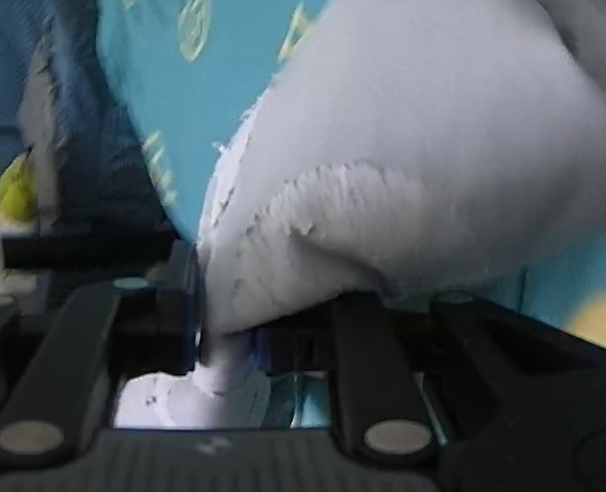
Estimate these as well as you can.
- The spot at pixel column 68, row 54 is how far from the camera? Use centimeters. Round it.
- Somewhere near 107cm.
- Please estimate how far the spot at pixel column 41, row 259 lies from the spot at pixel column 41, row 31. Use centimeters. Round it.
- ~66cm
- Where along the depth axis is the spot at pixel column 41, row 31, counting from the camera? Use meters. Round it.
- Roughly 1.30m from the viewpoint.
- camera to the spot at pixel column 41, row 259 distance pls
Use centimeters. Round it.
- It's about 95cm away.
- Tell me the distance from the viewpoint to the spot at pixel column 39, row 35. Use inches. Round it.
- The camera is 51in from the spot at pixel column 39, row 35.
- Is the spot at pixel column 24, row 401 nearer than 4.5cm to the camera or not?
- No
